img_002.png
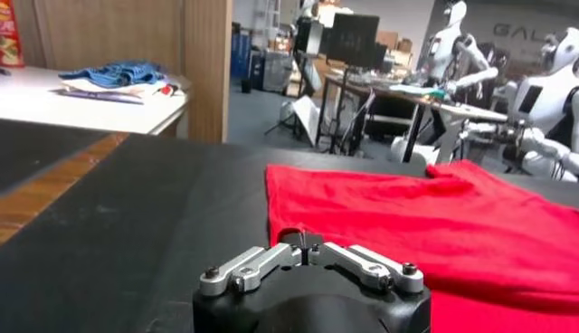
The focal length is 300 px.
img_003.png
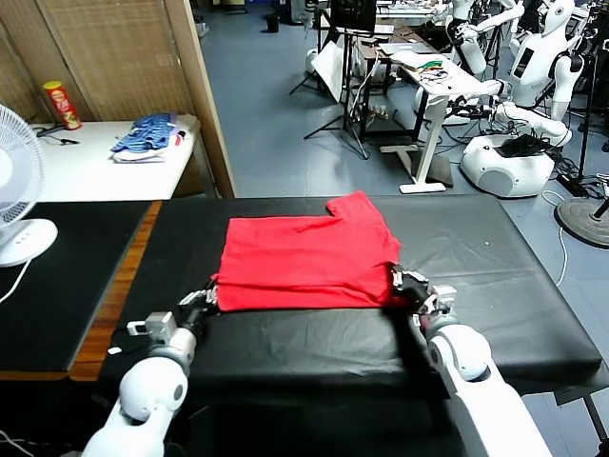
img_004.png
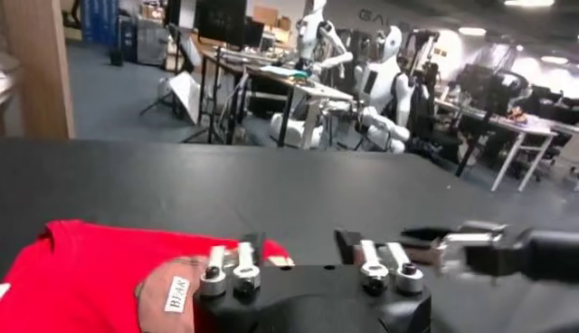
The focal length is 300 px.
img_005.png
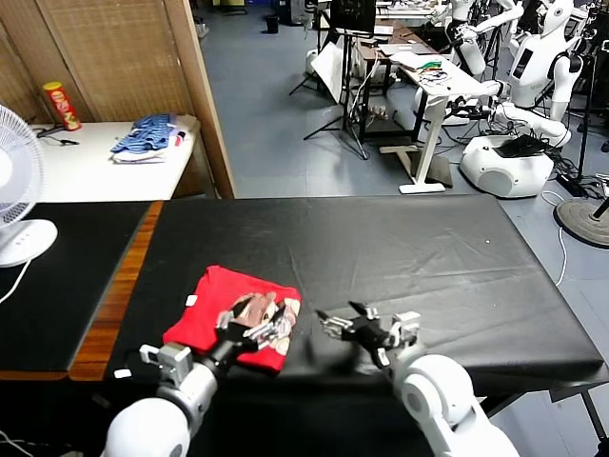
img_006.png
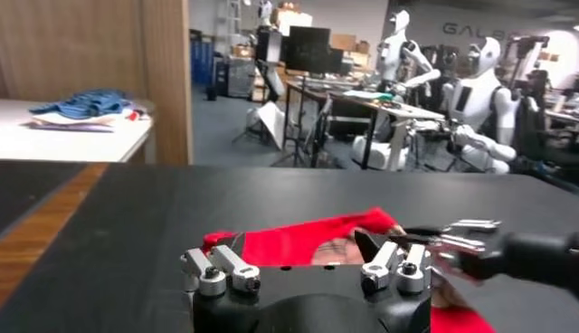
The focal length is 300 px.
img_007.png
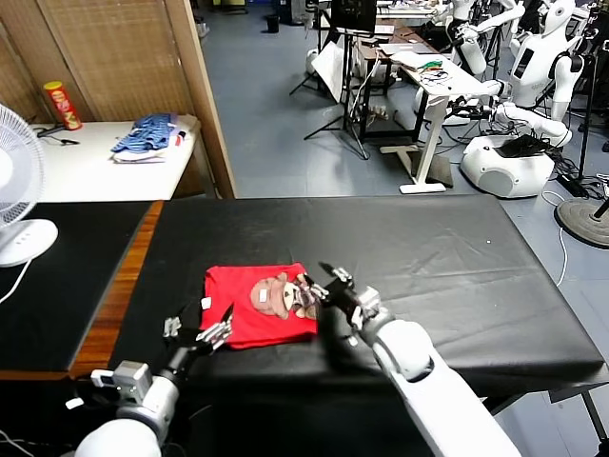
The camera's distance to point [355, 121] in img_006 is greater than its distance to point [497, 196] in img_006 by 137.2in.
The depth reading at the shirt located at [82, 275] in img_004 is 11.0in.
